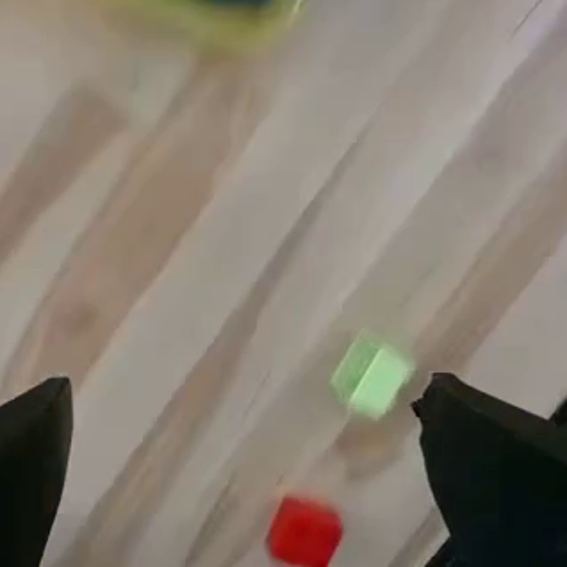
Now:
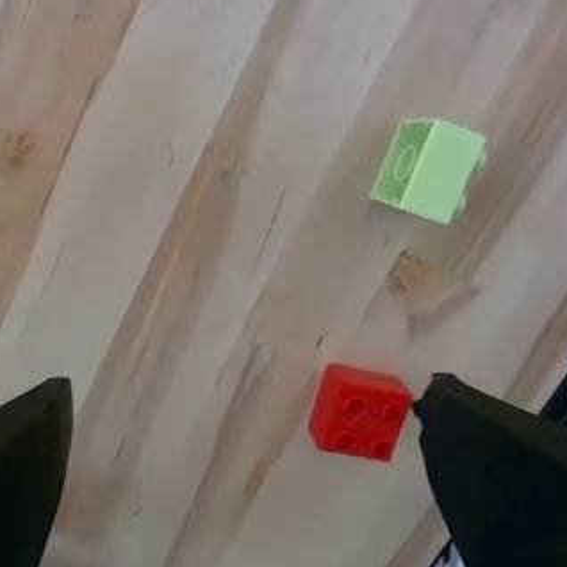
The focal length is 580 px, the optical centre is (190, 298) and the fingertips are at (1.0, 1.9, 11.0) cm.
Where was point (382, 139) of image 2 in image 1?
[346, 340]
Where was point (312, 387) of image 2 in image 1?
[272, 512]
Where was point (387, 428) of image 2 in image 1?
[325, 548]
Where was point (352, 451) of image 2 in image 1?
[296, 563]
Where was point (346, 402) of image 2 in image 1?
[296, 525]
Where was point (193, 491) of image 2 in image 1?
out of view
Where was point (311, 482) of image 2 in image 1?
out of view
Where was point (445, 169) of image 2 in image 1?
[382, 383]
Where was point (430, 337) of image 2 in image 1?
[362, 485]
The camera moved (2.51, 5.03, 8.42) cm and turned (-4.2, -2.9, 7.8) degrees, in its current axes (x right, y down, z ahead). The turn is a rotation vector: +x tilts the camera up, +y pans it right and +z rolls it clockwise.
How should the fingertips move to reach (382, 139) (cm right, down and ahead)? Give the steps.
Match in image 1: (346, 340)
Lens distortion: small
Corrected for the turn = (346, 340) rotated by (4.2, 2.9, -7.8) degrees = (379, 274)
Shift in y = 274 - 139 = 135 px
Pixels from centre = 274 - 298 = -24 px
Depth = (focal length * move down - pixels from centre * move ahead) / shift = (580 * 5.03 - (-24) * 8.42) / 135 = (2917.4 - (-202.08)) / 135 = 3119.48 / 135 = 23.1 cm
Right of the camera = (x - centre x) * depth / focal length = (382 - 190) * 23.1 / 580 = 7.6 cm
Down from the camera = (y - centre y) * depth / focal length = (139 - 298) * 23.1 / 580 = -6.3 cm
From the fingertips = (right, down, depth) - fingertips = (7.6, -6.3, 23.1) - (1.0, 1.9, 11.0) = (6.6, -8.2, 12.1) cm
Is that point where the fingertips would close? no
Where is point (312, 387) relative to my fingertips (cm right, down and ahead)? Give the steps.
Match in image 1: (272, 512)
Lens distortion: small
Corrected for the turn = (272, 512) rotated by (4.2, 2.9, -7.8) degrees = (325, 452)
Shift in y = 452 - 387 = 65 px
Pixels from centre = 452 - 298 = 154 px
Depth = (focal length * move down - pixels from centre * move ahead) / shift = (580 * 5.03 - 154 * 8.42) / 65 = (2917.4 - 1296.68) / 65 = 1620.72 / 65 = 24.9 cm
Right of the camera = (x - centre x) * depth / focal length = (312 - 190) * 24.9 / 580 = 5.2 cm
Down from the camera = (y - centre y) * depth / focal length = (387 - 298) * 24.9 / 580 = 3.8 cm
From the fingertips = (right, down, depth) - fingertips = (5.2, 3.8, 24.9) - (1.0, 1.9, 11.0) = (4.2, 1.9, 13.9) cm
Is that point where the fingertips would close? no
